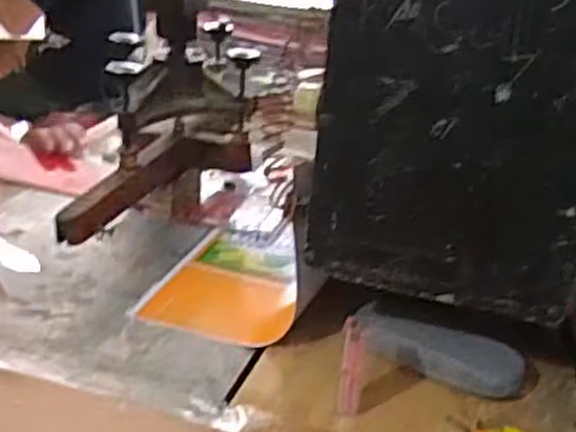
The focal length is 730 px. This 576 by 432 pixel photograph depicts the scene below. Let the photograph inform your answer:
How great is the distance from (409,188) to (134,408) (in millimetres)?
270

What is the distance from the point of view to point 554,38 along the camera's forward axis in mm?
455

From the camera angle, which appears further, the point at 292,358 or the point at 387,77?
the point at 292,358

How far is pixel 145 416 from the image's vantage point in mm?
553

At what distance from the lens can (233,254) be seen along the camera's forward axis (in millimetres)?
802

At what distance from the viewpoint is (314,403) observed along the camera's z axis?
1.950 ft

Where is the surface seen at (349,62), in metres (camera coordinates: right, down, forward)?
(0.041, -0.099, 0.496)

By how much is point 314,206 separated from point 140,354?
21.4 cm

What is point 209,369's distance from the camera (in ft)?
2.057

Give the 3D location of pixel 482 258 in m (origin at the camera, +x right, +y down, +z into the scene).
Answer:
(0.139, 0.031, 0.515)

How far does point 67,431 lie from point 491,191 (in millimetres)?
353

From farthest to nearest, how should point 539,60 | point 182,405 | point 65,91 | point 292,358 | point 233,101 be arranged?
point 65,91, point 233,101, point 292,358, point 182,405, point 539,60

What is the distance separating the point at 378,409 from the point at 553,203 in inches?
8.81

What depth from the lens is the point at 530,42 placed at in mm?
459

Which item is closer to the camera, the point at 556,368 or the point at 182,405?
the point at 182,405

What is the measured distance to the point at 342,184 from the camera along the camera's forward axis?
0.529 m

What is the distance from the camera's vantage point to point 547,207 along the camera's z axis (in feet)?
1.620

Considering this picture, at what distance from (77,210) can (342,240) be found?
29.0cm

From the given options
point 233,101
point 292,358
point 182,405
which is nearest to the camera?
point 182,405

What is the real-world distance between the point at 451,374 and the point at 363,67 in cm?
27.0

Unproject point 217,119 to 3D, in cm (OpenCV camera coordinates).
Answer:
(-8.1, -10.9, 87.9)

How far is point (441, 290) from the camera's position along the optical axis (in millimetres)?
535

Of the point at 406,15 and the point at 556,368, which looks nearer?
the point at 406,15
